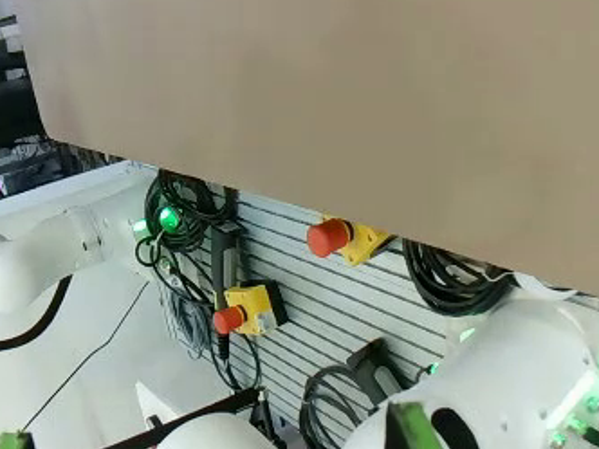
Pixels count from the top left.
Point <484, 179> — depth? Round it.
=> 51 centimeters
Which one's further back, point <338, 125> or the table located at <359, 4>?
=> Point <338, 125>
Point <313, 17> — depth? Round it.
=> 57 centimeters
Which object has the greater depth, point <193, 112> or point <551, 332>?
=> Point <193, 112>
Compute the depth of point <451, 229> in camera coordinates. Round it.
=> 55 centimeters
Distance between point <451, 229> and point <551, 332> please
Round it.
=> 15 centimeters
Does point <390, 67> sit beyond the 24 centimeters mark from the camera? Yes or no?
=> Yes
